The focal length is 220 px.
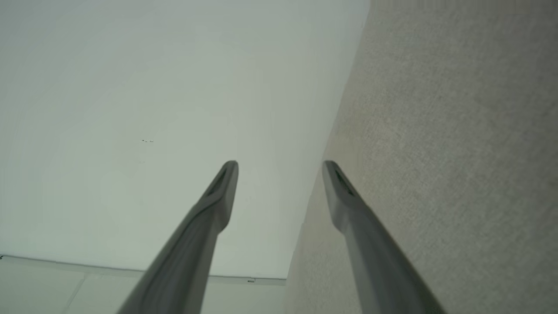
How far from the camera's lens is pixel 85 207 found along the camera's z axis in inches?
32.69

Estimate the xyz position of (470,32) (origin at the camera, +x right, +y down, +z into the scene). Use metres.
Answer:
(0.143, -0.091, 0.150)

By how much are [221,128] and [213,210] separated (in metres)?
0.607

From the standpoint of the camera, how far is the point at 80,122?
2.112 ft

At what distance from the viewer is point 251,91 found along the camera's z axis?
603 mm

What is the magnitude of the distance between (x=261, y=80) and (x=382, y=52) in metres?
0.374

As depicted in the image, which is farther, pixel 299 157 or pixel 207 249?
pixel 299 157

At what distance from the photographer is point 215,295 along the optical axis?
100.4 centimetres

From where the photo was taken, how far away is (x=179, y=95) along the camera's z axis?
1.990 feet

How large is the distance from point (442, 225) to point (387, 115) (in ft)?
0.416

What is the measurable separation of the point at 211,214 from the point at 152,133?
0.702m

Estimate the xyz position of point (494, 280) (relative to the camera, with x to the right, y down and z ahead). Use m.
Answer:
(0.130, 0.075, 0.118)

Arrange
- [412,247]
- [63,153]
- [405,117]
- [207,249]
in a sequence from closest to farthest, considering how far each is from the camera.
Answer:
[207,249] < [412,247] < [405,117] < [63,153]

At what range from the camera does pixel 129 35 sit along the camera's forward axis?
0.525 m

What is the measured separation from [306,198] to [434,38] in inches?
27.14

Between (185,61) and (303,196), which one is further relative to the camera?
(303,196)

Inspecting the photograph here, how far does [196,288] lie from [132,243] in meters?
1.143

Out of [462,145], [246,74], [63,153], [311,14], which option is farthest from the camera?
[63,153]

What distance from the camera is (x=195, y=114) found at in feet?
2.091

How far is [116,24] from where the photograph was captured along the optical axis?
0.512 meters

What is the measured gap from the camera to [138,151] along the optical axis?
70.0cm

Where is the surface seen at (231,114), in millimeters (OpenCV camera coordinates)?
(-139, -122, 637)

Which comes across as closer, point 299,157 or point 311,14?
point 311,14
